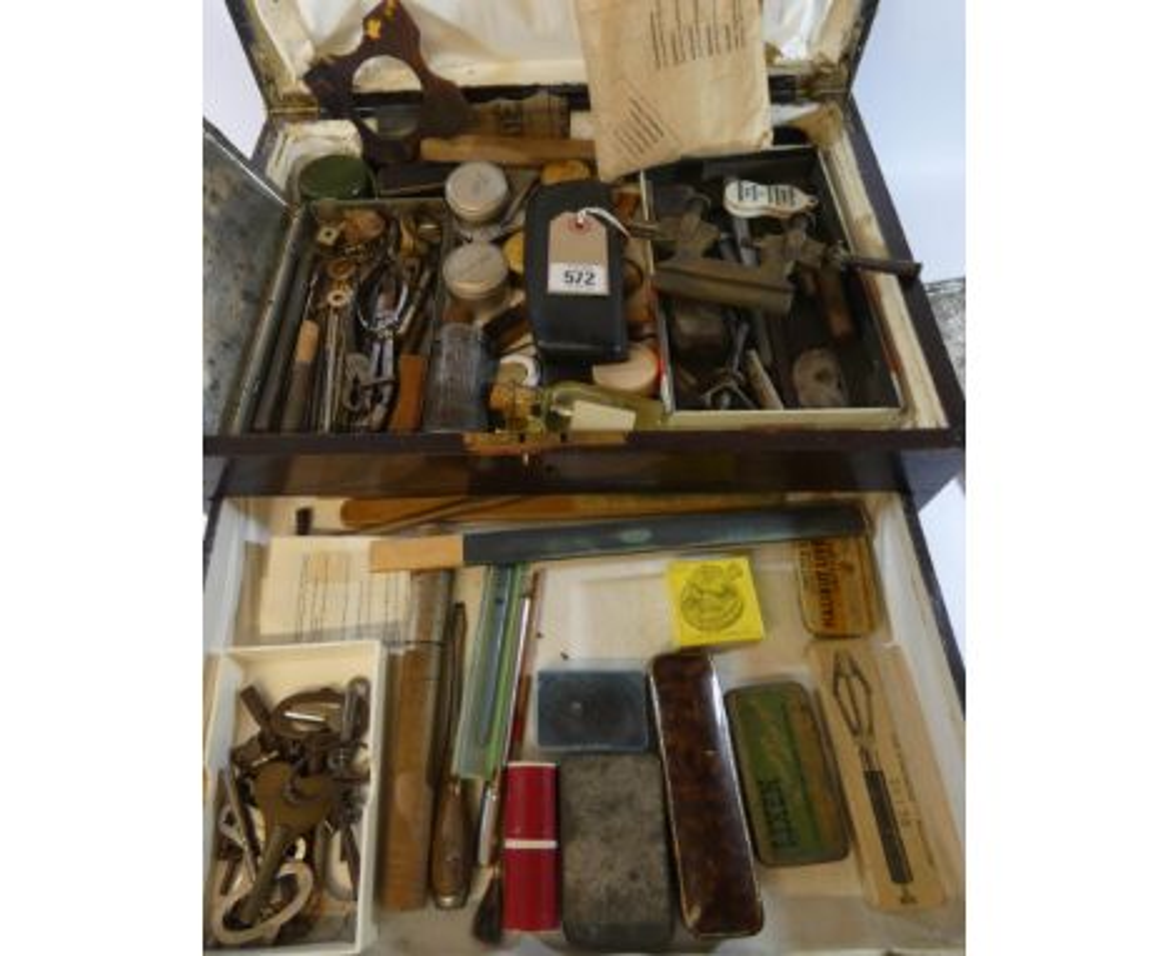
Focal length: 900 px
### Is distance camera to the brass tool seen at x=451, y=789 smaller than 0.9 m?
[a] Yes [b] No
[a]

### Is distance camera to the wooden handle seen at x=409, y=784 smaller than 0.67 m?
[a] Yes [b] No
[a]

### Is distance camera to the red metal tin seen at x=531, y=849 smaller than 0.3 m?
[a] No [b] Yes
[a]

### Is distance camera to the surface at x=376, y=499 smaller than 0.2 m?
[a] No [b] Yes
[a]

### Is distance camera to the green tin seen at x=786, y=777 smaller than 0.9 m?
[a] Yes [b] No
[a]

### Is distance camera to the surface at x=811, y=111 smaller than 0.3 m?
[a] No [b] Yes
[a]

